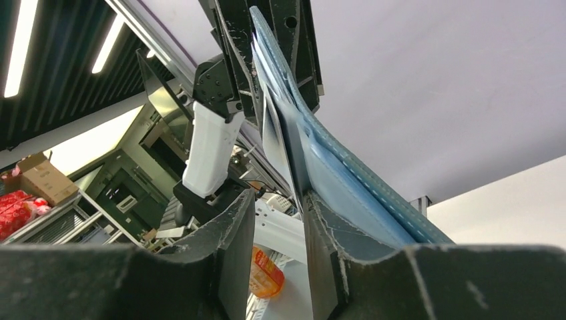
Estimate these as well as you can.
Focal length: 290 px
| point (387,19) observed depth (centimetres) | 53.7 |
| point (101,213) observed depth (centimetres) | 328.6 |
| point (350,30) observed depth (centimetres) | 57.0 |
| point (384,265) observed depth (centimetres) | 3.9 |
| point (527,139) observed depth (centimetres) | 55.2 |
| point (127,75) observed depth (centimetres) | 380.0 |
